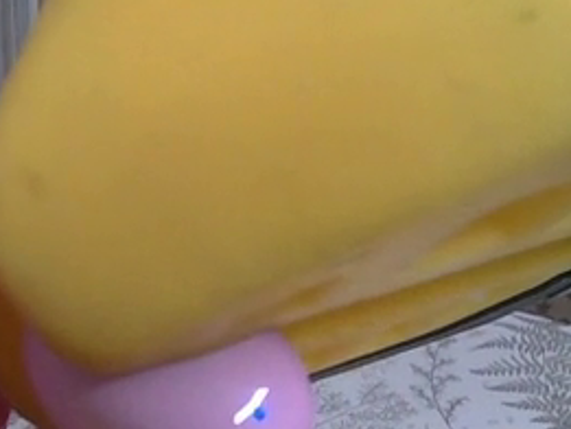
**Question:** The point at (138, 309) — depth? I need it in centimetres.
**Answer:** Roughly 4.6 cm.

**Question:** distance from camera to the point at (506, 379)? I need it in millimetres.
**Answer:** Roughly 615 mm from the viewpoint.

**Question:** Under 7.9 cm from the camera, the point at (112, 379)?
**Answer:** Yep.

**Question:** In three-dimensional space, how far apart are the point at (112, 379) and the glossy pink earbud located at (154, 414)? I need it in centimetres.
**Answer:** Close to 0.3 cm.

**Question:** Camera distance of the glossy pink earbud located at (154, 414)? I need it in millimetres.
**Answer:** Around 50 mm.

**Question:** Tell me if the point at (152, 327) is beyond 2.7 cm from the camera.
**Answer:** Yep.

